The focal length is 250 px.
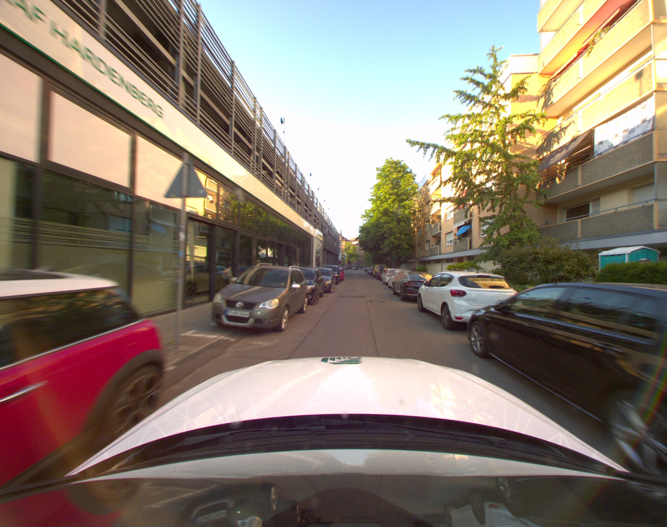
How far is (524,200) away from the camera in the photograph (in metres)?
13.3

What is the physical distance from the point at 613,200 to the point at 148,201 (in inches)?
767

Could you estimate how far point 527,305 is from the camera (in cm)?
338

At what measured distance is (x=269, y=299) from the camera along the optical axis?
5.53 m

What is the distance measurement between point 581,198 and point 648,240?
5.67 m

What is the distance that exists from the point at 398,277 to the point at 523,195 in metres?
10.0

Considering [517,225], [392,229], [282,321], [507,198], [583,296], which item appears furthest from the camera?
[392,229]

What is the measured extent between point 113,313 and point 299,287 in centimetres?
457

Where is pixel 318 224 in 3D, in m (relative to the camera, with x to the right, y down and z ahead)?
(-2.71, -4.95, 33.67)

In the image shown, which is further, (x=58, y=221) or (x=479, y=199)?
(x=58, y=221)

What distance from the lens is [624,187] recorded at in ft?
38.9

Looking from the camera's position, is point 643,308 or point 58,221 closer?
point 643,308

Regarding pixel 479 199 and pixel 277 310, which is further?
pixel 479 199

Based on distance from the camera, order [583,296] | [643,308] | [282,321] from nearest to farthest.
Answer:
1. [643,308]
2. [583,296]
3. [282,321]

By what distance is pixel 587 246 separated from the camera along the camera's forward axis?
1221cm

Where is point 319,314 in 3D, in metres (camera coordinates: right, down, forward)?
(-0.61, 1.71, 8.18)

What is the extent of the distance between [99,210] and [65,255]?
6.22 meters

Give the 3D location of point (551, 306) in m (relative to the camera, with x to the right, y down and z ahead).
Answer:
(2.52, 0.52, 2.95)

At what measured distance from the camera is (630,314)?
210 cm

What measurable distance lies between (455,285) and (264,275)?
17.4 ft

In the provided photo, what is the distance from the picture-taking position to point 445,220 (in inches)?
1113

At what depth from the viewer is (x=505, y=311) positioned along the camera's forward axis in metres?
3.76

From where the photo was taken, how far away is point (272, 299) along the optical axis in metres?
5.57
